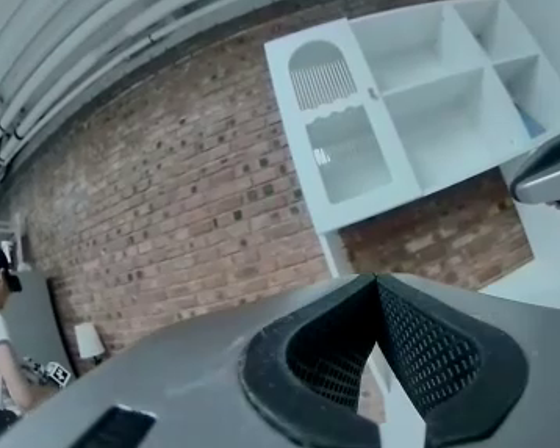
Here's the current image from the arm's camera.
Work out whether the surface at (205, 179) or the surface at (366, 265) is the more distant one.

surface at (205, 179)

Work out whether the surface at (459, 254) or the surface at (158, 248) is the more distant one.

surface at (158, 248)

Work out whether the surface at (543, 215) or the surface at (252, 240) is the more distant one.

surface at (252, 240)

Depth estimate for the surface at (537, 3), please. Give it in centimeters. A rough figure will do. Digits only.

34

